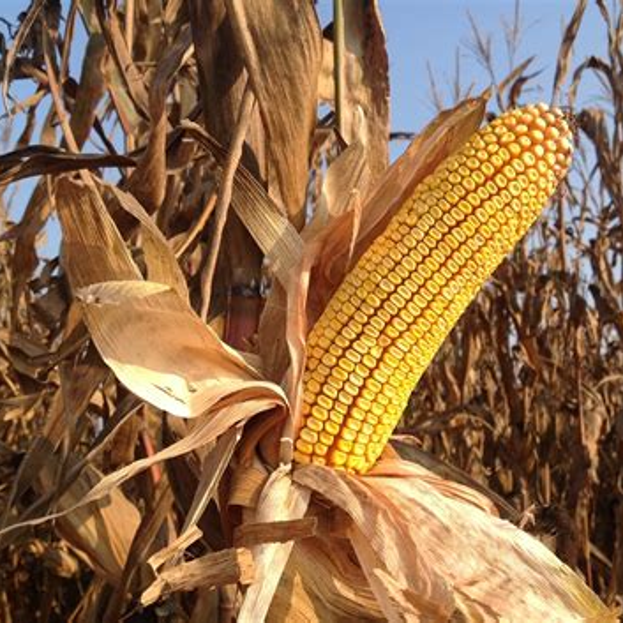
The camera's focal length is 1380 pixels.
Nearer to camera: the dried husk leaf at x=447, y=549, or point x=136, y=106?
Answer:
dried husk leaf at x=447, y=549
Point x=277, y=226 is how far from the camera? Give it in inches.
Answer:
24.0
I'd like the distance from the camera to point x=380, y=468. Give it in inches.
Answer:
24.1
